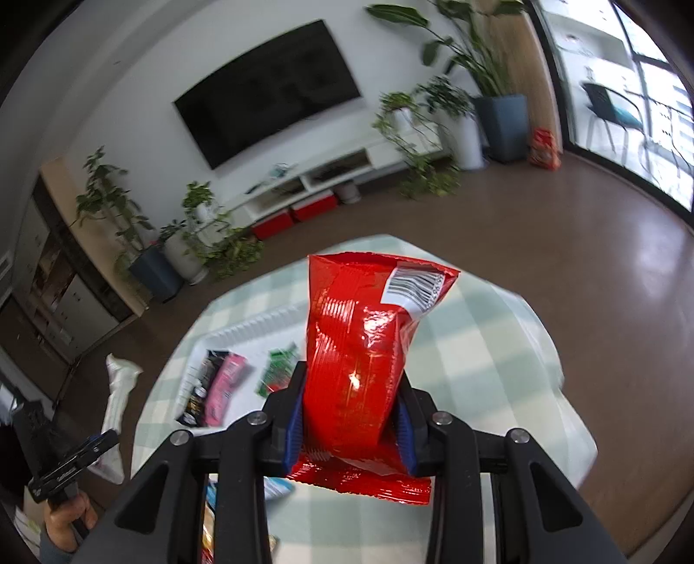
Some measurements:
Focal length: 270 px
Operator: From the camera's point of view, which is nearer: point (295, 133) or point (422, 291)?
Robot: point (422, 291)
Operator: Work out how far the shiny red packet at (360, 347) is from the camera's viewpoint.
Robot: ~0.1 m
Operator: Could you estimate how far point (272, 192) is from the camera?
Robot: ~2.2 m
